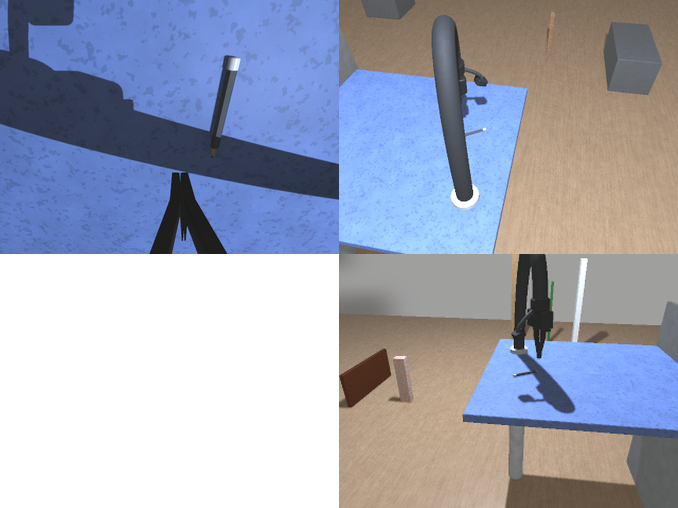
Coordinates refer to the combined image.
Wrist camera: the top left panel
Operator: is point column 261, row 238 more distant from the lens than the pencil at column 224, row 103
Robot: Yes
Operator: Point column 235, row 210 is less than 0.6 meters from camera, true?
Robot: Yes
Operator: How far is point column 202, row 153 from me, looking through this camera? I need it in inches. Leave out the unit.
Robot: 8.6
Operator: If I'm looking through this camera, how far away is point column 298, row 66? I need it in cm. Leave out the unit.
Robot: 17.1
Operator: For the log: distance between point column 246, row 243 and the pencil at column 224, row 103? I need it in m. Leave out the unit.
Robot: 0.283
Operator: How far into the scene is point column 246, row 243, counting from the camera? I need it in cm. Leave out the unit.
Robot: 30.6
